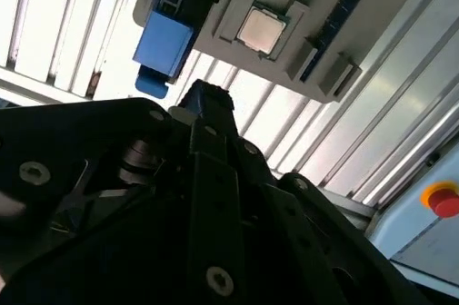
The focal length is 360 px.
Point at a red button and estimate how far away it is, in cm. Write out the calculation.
Location: (445, 203)
Endpoints: (438, 190), (455, 215)
Size in the image = √((455 − 438)² + (215 − 190)²) = 30 px
Real size ≈ 3.0 cm
Depth = focal length × real size / size in the image = 360 × 3.0 / 30 = 36.0 cm
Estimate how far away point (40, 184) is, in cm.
7.4
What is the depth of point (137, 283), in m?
0.07
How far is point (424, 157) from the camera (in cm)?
39.4
